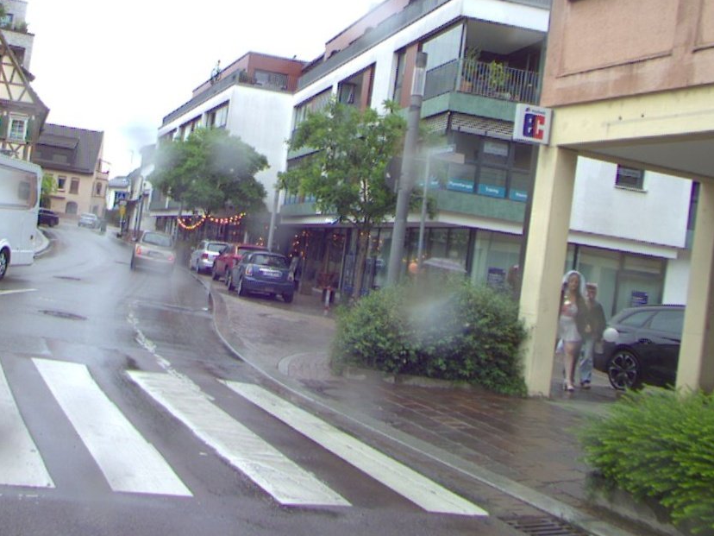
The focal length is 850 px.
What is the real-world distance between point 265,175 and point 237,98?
428 cm

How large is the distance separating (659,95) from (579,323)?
463 cm

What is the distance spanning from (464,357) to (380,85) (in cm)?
2338

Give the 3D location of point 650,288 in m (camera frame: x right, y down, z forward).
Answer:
(9.39, 0.59, 30.43)

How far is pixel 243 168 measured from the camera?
3997 cm

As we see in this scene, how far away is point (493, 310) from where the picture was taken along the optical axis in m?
11.2

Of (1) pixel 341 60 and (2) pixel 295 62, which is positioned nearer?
(1) pixel 341 60

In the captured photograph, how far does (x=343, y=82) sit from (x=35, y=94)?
54.6ft

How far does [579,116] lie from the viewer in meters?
10.9

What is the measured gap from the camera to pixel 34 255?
19.5 m

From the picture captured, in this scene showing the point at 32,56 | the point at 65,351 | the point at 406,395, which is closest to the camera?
the point at 65,351

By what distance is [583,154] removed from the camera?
460 inches

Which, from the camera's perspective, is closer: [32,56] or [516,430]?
[516,430]

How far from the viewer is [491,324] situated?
36.7ft

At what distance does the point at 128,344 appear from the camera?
10997 millimetres

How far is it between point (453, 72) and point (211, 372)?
19273 mm

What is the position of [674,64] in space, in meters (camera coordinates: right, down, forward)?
(3.28, -2.09, 9.69)

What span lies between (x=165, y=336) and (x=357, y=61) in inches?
1005

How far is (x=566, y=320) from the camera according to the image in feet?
44.7

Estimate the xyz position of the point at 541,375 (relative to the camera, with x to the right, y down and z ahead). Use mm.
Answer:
(2213, 1268, 11265)

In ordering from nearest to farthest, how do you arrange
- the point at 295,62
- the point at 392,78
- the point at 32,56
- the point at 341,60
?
the point at 392,78 < the point at 341,60 < the point at 295,62 < the point at 32,56

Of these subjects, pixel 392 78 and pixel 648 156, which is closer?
pixel 648 156

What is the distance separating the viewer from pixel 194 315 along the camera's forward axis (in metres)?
17.1
